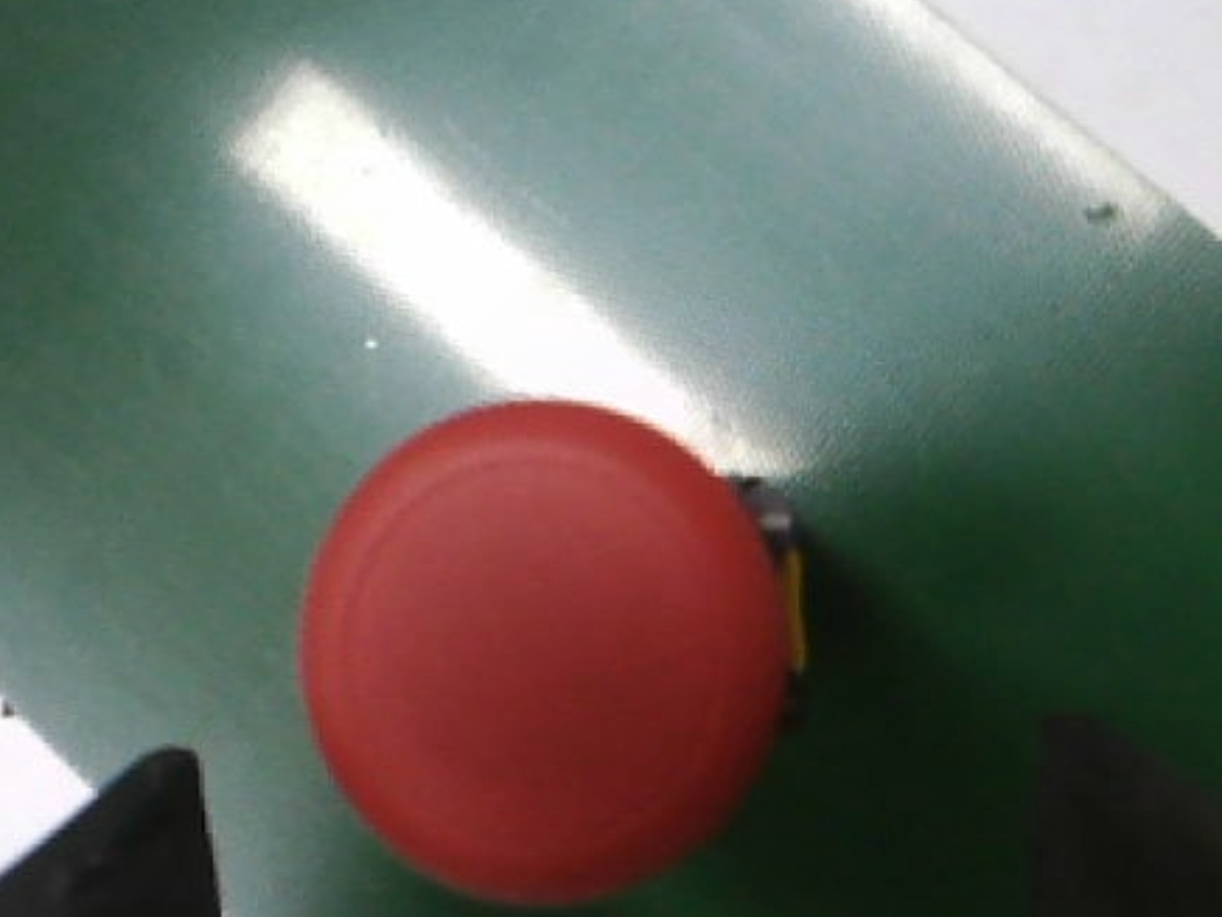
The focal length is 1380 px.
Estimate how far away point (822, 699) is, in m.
0.17
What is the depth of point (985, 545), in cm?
17.2
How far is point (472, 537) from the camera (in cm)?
9.7
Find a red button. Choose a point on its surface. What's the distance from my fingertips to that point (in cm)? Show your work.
Where the fingertips would meet: pixel (643, 842), depth ≈ 11.7 cm
Red button: pixel (545, 637), depth ≈ 9.6 cm
Ahead = object depth - fingertip depth = 9.6 - 11.7 = -2.1 cm
Right of the fingertips ≈ -0.7 cm
Down from the fingertips ≈ -2.0 cm
Distance = √(ahead² + right² + down²) = √((-2.1)² + (-0.7)² + (-2.0)²) = 3.0 cm
